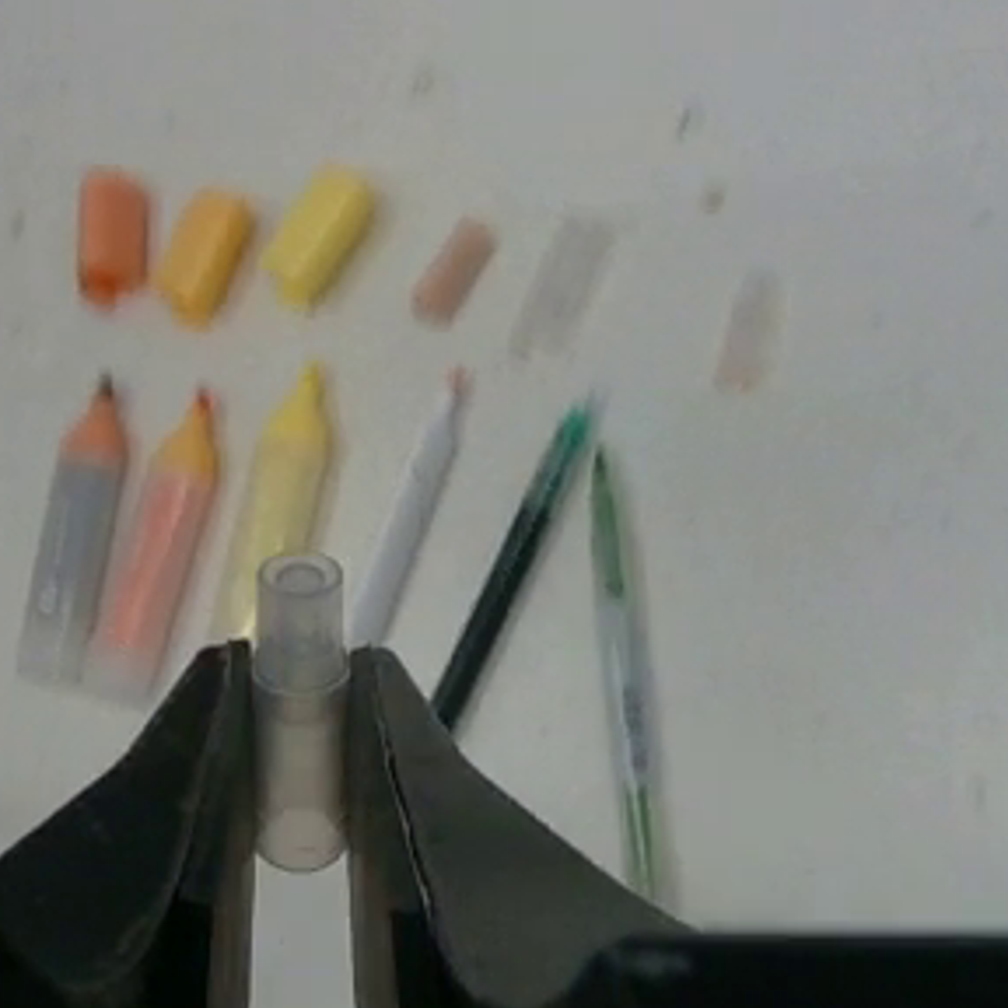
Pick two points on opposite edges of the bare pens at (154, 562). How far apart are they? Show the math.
Physical size ~ 10.0 cm
Edge pixels: (112, 694), (209, 394)
Apparent size = sqrt((209 - 112)**2 + (694 - 394)**2) = 315 px
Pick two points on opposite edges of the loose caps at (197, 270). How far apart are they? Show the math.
Physical size ~ 4.4 cm
Edge pixels: (178, 319), (227, 195)
Apparent size = sqrt((227 - 178)**2 + (319 - 195)**2) = 133 px
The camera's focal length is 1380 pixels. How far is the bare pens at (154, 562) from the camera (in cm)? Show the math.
Depth = focal length * physical size / apparent size = 1380 * 10.0 / 315 = 43.8 cm
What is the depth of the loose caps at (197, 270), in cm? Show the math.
Depth = focal length * physical size / apparent size = 1380 * 4.4 / 133 = 45.7 cm
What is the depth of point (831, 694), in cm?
34.5
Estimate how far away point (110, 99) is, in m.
0.51
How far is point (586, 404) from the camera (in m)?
0.40
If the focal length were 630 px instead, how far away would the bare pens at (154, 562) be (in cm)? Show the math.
Depth = focal length * physical size / apparent size = 630 * 10.0 / 315 = 20.0 cm
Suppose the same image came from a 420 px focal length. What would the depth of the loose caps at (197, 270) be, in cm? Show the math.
Depth = focal length * physical size / apparent size = 420 * 4.4 / 133 = 13.9 cm
